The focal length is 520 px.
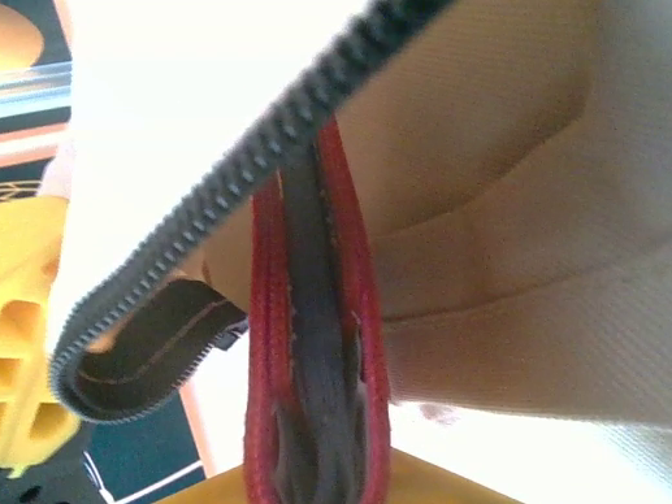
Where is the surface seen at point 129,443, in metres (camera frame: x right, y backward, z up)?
(-0.269, -0.643, -0.249)

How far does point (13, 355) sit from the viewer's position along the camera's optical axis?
0.110 meters

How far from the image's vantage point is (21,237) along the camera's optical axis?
0.115 m

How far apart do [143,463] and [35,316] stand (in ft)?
2.027

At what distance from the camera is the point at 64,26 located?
0.614 metres

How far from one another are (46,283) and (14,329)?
12 millimetres

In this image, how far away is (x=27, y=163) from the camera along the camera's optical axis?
0.679 metres

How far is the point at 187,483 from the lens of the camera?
0.655m

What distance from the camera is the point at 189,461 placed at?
660mm

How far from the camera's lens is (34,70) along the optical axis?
2.200ft

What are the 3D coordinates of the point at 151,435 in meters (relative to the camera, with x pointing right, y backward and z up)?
(-0.243, -0.653, -0.242)

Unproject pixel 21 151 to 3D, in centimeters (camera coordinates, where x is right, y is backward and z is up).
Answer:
(-42.2, -67.9, 13.5)

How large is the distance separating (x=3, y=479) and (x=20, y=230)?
0.195ft

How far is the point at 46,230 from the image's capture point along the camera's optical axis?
0.119 m

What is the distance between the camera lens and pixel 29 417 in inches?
4.63

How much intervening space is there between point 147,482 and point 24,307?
62.6cm
